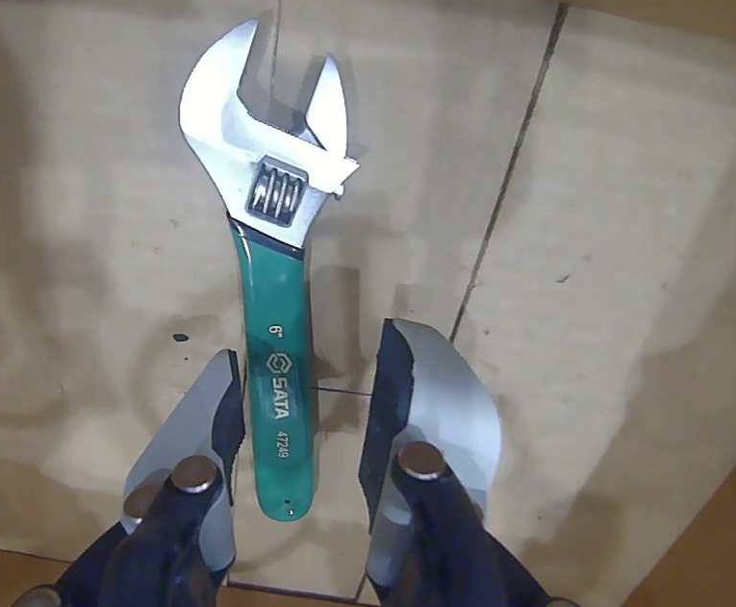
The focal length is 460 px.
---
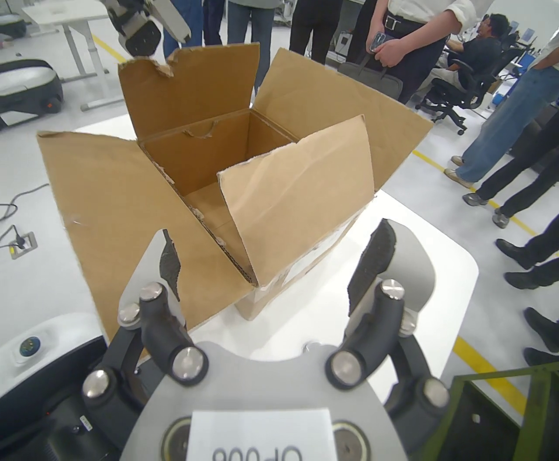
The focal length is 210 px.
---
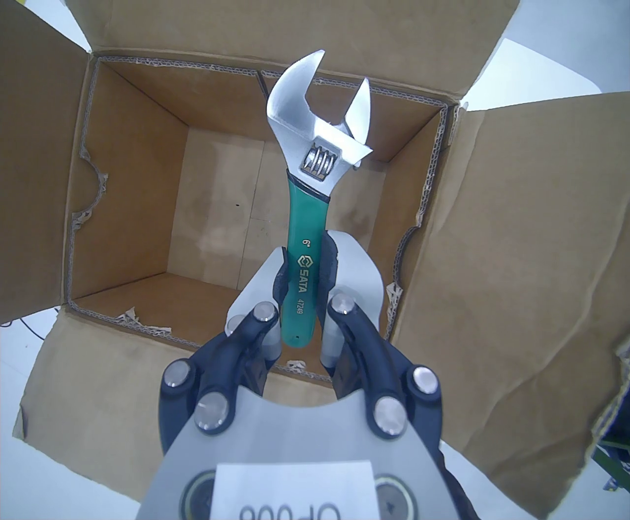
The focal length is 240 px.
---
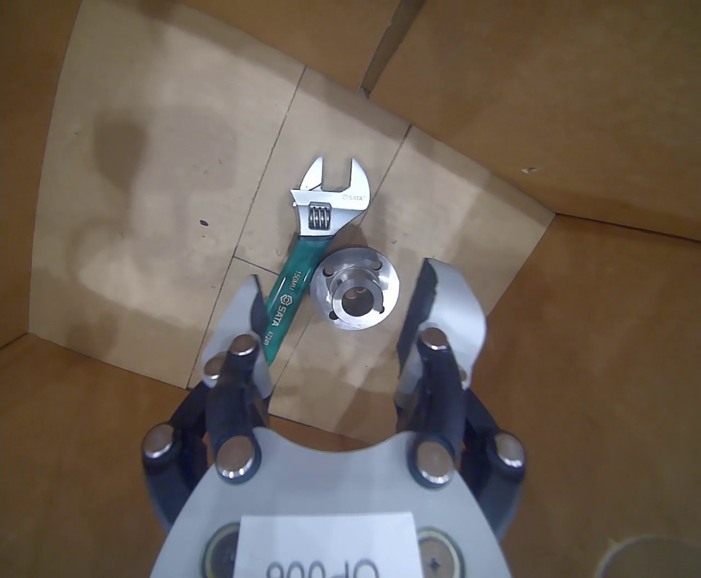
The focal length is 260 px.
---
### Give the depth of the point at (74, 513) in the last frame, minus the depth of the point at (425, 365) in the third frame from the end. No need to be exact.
4 cm

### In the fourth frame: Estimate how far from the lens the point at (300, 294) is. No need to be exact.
Around 16 cm

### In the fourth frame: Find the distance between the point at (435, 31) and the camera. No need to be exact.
Around 7 cm

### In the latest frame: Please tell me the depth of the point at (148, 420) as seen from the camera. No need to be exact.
Around 16 cm

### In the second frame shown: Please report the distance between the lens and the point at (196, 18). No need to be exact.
Around 152 cm

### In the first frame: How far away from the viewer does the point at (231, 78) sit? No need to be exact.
Around 11 cm

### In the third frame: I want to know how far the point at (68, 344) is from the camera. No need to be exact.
Around 20 cm

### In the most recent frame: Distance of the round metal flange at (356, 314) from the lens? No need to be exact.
Around 16 cm

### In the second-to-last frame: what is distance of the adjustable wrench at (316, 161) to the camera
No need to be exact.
Around 11 cm

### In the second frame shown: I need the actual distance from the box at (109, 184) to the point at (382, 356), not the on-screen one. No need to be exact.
Around 29 cm

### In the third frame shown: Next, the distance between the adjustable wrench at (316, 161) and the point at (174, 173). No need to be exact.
Around 30 cm

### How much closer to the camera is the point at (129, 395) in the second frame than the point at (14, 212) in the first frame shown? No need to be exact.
6 cm

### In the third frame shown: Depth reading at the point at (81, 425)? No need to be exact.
Around 18 cm

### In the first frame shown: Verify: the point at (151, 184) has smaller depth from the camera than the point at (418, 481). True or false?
False

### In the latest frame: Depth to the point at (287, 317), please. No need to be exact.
Around 17 cm

